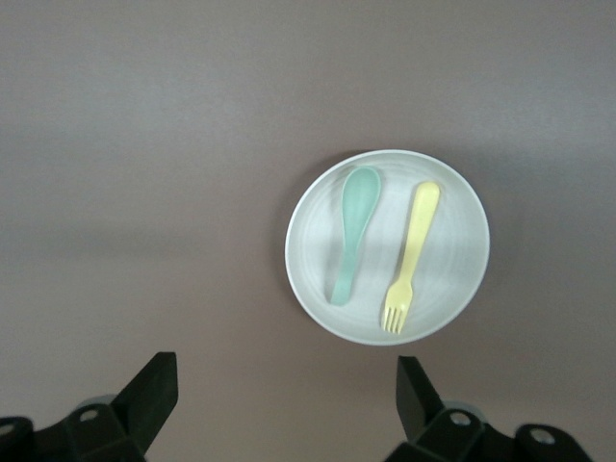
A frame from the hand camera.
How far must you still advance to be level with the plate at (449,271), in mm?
225

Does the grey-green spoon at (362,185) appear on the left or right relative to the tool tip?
right

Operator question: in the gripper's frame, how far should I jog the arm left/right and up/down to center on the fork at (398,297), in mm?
right 103 / down 24

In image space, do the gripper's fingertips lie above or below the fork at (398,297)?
Below

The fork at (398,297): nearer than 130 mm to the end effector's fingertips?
No

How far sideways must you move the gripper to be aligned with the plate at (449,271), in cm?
right 15.5

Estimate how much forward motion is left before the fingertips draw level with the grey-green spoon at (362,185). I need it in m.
0.196

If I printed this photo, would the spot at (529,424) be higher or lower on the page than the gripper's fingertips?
Lower

